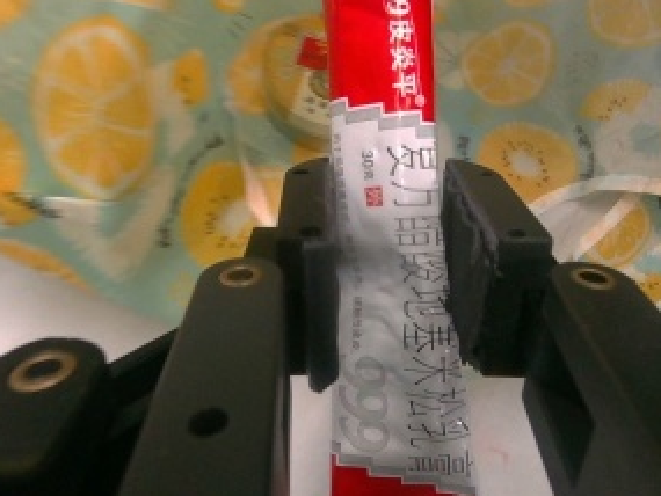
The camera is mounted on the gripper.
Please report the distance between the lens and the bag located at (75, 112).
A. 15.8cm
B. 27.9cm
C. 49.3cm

A.

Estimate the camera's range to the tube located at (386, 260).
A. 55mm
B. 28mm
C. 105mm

C.

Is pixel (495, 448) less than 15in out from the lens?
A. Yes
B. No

A.

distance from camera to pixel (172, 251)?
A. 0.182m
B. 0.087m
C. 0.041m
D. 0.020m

A.

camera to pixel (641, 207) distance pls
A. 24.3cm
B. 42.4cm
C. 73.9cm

A.

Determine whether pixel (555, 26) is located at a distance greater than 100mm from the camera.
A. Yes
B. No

A.

